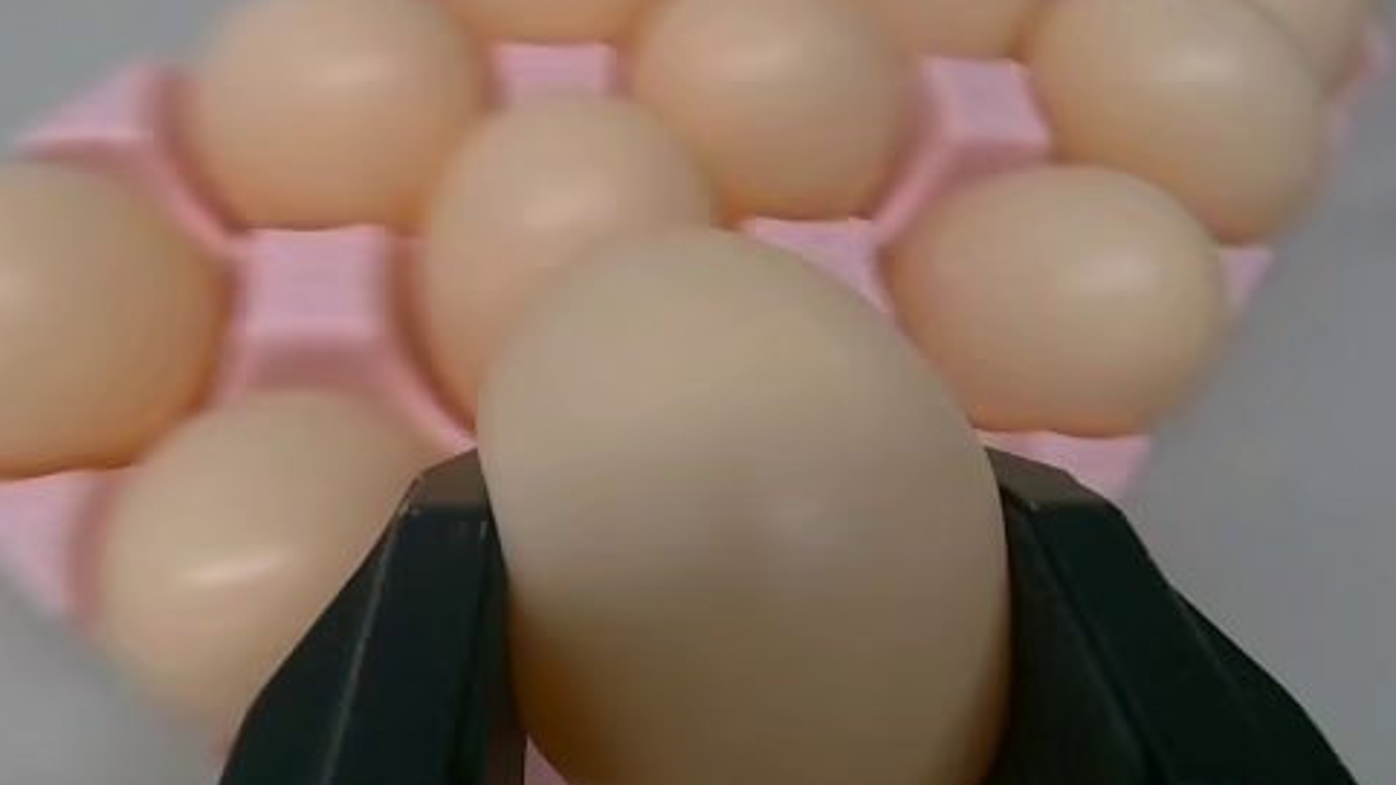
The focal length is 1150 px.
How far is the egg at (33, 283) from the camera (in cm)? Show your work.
Real size ≈ 3.5 cm
Opposite edges: (33, 166), (33, 473)
Apparent size = 473 - 166 = 307 px
Depth = focal length × real size / apparent size = 1150 × 3.5 / 307 = 13.1 cm
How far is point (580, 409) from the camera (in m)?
0.080
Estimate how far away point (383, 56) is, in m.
0.142
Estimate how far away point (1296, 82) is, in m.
0.162
